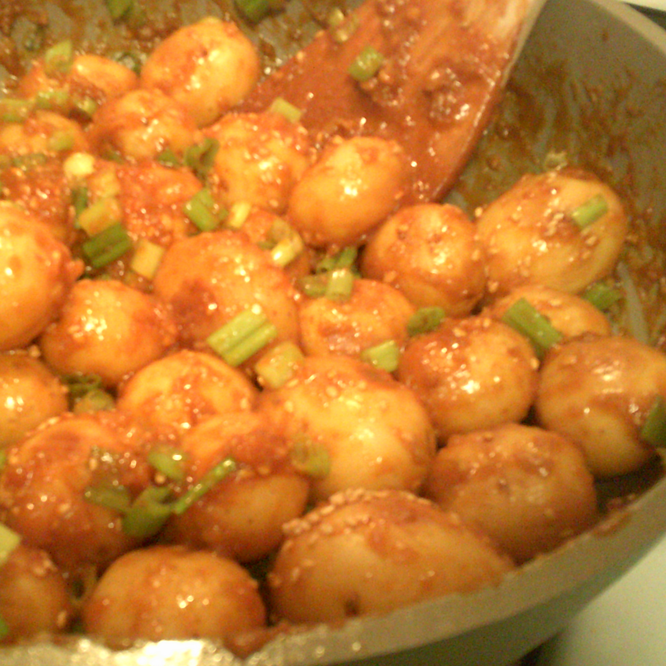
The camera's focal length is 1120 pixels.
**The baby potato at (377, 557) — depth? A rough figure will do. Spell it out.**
twenty-three centimetres

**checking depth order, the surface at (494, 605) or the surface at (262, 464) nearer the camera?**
the surface at (494, 605)

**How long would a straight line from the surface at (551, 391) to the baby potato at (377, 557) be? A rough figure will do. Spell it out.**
eight centimetres

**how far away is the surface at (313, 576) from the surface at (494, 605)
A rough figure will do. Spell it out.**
five centimetres

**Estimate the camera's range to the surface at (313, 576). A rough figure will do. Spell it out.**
twenty-three centimetres

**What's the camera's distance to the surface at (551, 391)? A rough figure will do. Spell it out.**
twenty-eight centimetres

